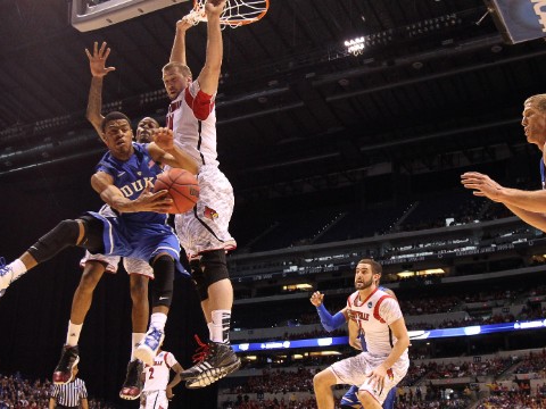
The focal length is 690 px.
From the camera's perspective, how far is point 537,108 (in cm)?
461

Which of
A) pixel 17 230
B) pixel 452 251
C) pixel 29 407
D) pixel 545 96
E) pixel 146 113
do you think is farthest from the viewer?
pixel 452 251

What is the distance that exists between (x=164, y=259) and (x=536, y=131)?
2.83 meters

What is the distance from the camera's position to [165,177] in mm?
4697

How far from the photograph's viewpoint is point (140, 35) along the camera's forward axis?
2468cm

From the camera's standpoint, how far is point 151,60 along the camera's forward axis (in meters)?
25.8

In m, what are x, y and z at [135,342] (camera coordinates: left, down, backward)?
(1.14, 1.15, -5.67)

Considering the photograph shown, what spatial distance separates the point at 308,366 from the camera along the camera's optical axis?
36407mm

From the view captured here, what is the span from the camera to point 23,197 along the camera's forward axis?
23.1 metres

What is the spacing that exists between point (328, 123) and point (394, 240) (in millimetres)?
9022

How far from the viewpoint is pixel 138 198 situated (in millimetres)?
5108

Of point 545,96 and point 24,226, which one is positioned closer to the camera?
point 545,96

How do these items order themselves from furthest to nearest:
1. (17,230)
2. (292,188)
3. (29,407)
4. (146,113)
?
(292,188), (146,113), (17,230), (29,407)

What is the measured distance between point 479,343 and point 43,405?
2250cm

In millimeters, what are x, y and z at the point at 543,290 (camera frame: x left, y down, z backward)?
(-13049, 4151, -33546)

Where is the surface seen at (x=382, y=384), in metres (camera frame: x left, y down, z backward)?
(-1.13, 1.85, -7.08)

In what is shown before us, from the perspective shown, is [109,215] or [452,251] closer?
[109,215]

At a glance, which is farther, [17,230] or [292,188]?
[292,188]

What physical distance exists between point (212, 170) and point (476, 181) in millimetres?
1923

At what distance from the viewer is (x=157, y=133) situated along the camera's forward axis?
4536mm

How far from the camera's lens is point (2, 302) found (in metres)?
21.7

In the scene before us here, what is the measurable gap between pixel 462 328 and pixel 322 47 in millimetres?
15291

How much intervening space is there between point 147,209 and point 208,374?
1.20 metres
